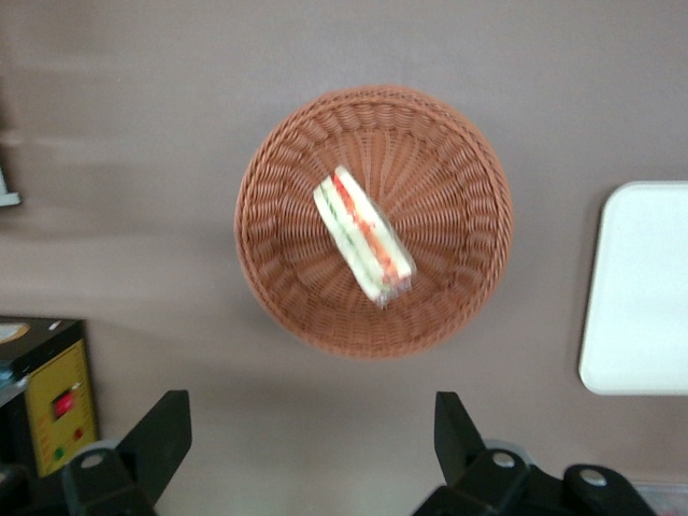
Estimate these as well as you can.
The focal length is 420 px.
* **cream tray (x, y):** (645, 291)
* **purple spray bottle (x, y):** Purple spray bottle not found
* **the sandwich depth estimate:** 402 millimeters
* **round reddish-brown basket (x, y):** (452, 151)
